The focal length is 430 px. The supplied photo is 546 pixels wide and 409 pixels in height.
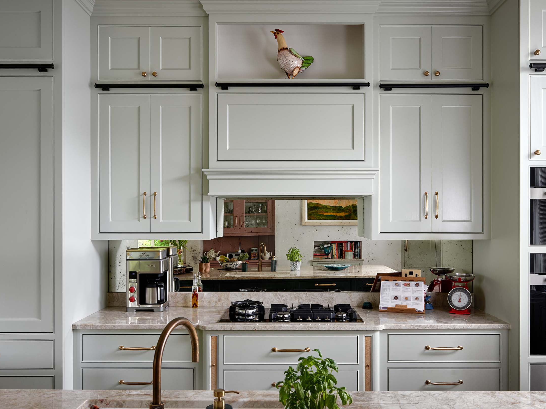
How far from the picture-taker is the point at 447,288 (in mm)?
2985

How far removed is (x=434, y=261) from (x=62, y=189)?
7.87 ft

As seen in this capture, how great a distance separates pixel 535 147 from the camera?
2409 millimetres

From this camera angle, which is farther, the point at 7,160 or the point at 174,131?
the point at 174,131

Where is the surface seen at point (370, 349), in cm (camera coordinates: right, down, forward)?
(54, 81, 242)

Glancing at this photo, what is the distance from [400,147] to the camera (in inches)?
108

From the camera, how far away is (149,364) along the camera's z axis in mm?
2412

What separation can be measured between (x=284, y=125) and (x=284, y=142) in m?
0.10

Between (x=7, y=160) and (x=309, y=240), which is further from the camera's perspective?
(x=309, y=240)

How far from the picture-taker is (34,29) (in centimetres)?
234

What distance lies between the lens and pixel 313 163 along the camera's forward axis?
2.69 meters

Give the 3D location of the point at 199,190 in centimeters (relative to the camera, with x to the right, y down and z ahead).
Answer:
(-46, -8, 270)

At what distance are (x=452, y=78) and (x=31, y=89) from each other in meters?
2.44

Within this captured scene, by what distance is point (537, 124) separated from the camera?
242cm

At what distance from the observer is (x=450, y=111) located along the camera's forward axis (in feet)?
8.98

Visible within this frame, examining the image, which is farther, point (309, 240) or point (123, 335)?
point (309, 240)

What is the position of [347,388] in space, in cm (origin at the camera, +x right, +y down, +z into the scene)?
(41, 102, 236)

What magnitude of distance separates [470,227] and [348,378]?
120 centimetres

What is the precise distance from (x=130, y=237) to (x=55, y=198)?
0.52 meters

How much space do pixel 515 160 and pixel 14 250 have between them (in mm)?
2757

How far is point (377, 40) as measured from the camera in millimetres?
2740
